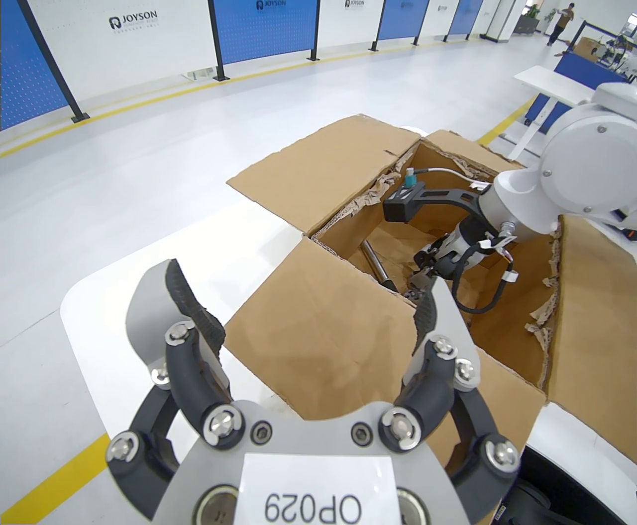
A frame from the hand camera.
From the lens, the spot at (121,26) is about 1.73m away.
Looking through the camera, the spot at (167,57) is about 2.12m away.
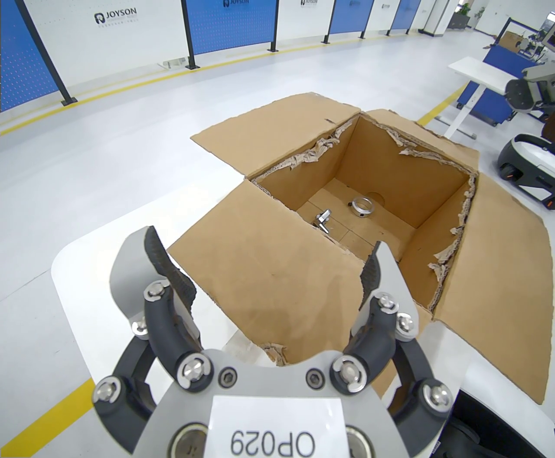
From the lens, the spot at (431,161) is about 0.35m away.
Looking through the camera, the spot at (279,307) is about 0.18m away.
